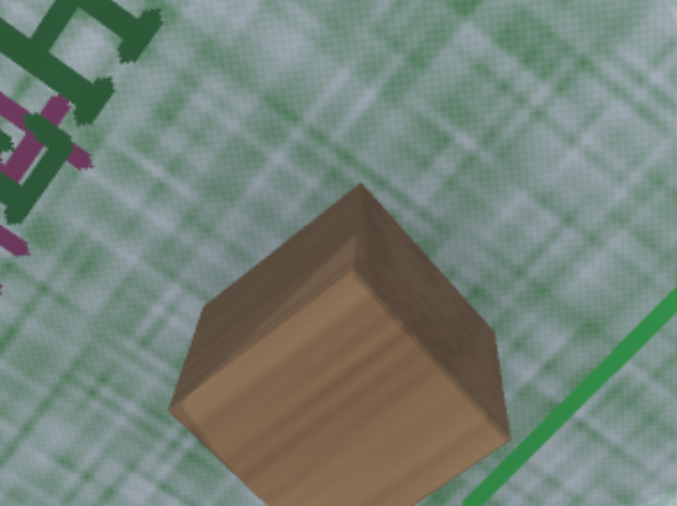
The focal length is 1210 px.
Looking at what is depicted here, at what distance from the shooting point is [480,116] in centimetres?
17.2

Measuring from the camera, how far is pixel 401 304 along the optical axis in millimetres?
155

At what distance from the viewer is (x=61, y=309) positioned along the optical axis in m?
0.188

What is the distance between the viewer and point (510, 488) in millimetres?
197

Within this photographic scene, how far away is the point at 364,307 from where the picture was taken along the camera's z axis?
0.491 feet

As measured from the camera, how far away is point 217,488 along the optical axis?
0.200 metres

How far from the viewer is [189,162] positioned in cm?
17.7

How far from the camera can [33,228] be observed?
183 mm

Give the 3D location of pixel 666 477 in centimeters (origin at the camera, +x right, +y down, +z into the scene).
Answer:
(5.3, 3.7, 19.5)

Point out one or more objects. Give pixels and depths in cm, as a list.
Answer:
- cube (344,378): 15.4 cm
